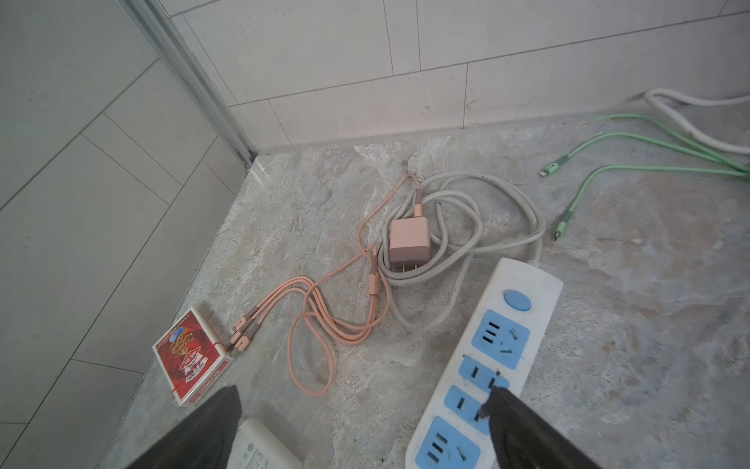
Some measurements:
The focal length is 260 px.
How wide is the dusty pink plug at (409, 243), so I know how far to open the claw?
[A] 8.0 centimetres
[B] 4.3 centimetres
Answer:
[B]
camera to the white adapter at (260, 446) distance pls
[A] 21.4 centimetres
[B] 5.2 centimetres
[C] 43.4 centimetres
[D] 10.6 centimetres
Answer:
[A]
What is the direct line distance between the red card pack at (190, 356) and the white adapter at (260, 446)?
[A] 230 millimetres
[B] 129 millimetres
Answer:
[B]
